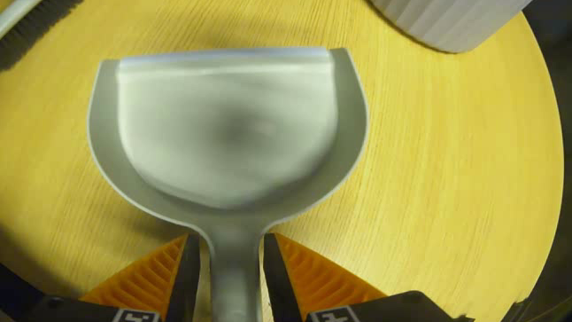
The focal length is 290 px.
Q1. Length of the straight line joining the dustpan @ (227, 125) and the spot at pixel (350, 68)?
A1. 3.7 inches

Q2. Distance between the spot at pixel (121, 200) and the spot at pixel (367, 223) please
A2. 7.6 inches

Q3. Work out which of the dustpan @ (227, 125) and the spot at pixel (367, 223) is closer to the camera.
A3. the dustpan @ (227, 125)

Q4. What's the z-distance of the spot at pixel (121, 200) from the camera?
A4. 7.4 inches

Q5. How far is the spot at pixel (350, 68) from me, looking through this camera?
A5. 7.0 inches

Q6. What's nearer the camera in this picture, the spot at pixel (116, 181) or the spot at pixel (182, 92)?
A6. the spot at pixel (116, 181)

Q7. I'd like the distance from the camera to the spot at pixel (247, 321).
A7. 5.1 inches

